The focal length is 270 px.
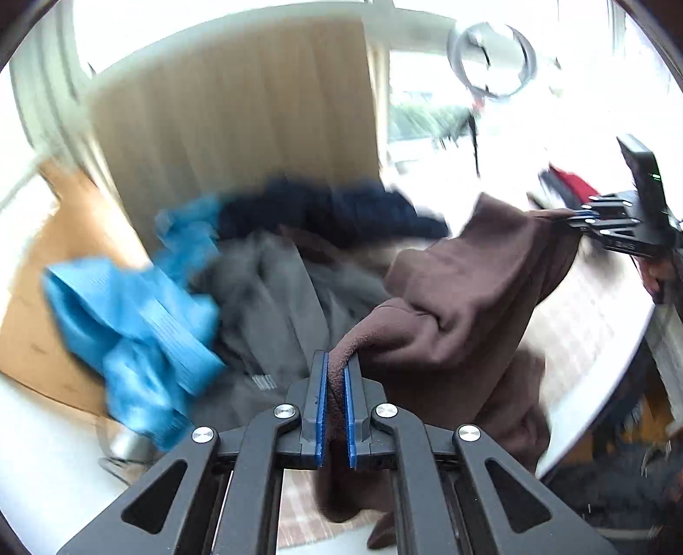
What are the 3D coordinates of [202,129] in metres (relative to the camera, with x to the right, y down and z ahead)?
(-0.246, -0.269, 0.379)

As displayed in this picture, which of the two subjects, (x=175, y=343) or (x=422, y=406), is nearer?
(x=422, y=406)

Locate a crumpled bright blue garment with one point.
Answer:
(137, 324)

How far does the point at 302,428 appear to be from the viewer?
70 millimetres

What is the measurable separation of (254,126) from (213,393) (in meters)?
0.435

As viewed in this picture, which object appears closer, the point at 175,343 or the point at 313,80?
the point at 175,343

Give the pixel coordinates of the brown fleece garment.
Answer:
(480,298)

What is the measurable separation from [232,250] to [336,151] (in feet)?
0.969

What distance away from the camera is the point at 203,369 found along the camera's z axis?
0.848 feet

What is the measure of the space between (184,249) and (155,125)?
0.247m

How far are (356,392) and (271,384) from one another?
212 mm

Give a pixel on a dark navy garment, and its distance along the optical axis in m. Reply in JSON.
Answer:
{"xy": [332, 207], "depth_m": 0.418}

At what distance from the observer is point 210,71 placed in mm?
317

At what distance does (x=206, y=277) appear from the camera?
1.107 feet

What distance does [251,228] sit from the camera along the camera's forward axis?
0.422 meters

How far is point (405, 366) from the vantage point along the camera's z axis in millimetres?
127

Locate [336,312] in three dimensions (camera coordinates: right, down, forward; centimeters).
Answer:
(-0.6, 4.1, 31.6)

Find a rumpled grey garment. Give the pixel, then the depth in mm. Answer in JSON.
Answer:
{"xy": [276, 307], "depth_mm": 305}

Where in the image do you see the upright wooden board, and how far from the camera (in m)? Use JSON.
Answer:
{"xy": [237, 124], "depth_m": 0.399}

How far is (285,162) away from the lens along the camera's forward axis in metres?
0.475

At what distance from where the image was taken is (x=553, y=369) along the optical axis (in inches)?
12.36

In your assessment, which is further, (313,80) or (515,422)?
(313,80)
